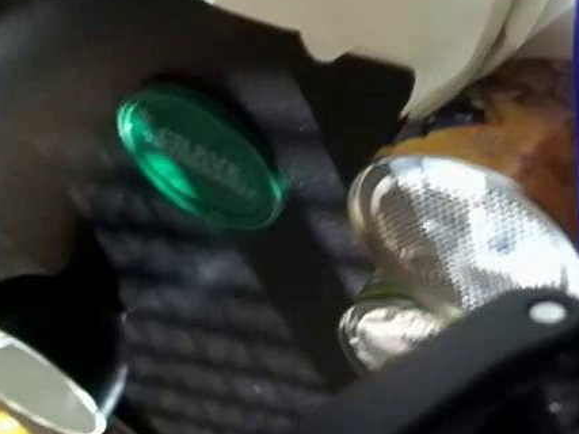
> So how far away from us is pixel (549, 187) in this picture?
about 290 millimetres
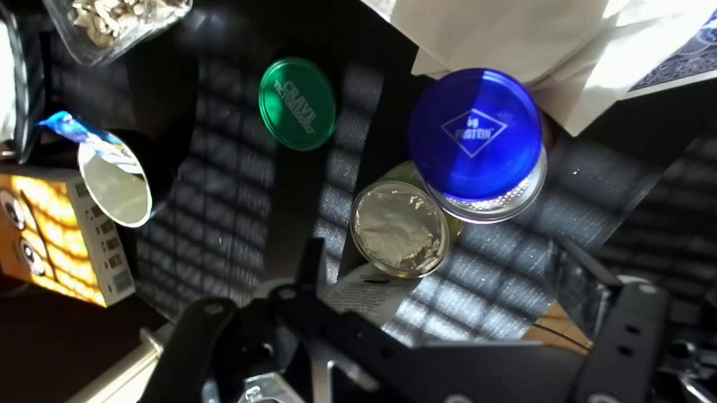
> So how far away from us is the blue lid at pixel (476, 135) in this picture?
about 208 millimetres
